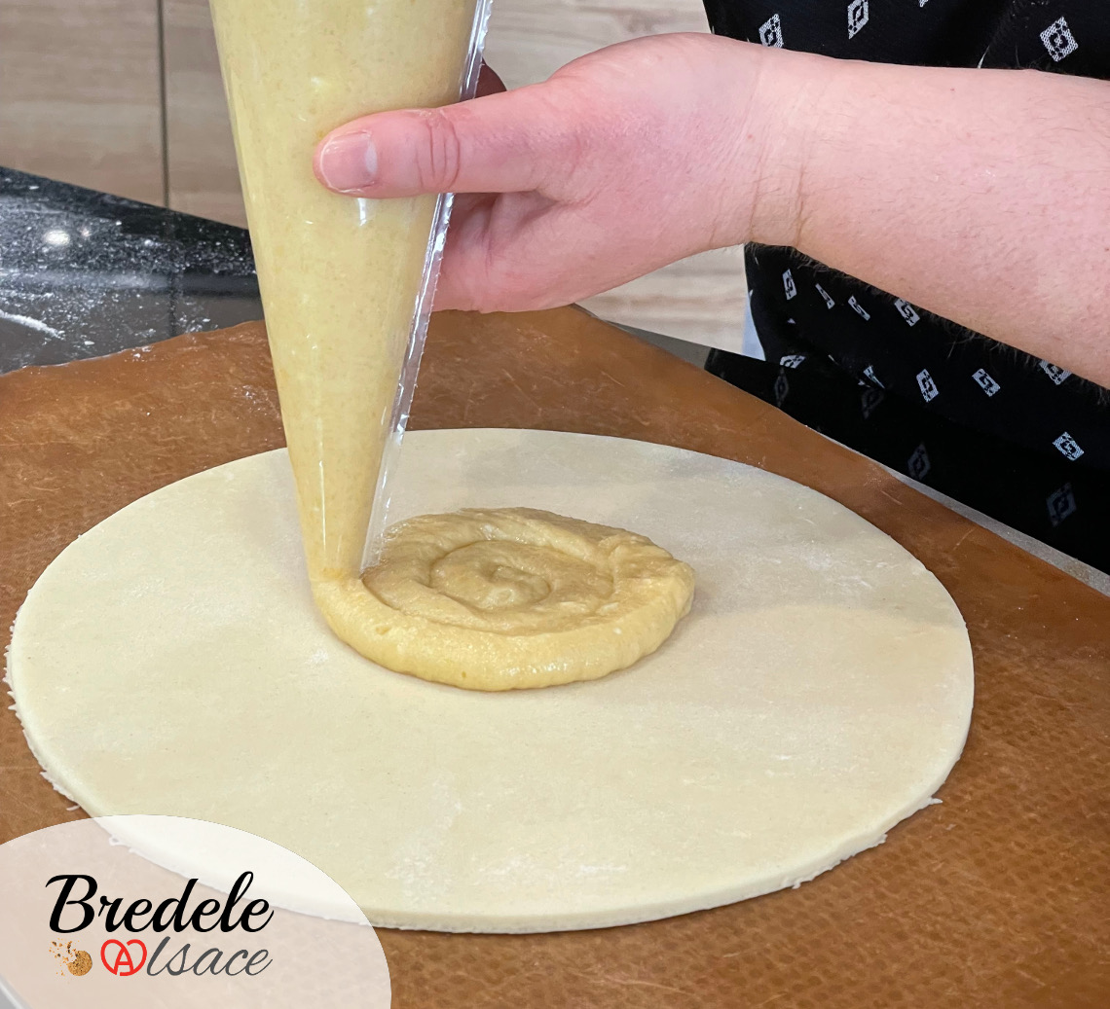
<question>Held next to each other, which is bigger, the rolled out dough circle or the spiral of piped filling?
A) the spiral of piped filling
B) the rolled out dough circle</question>
<answer>B)</answer>
<question>camera to the rolled out dough circle distance pls
A) 48.1 centimeters
B) 14.5 centimeters
C) 21.7 centimeters
D) 32.3 centimeters</question>
<answer>A)</answer>
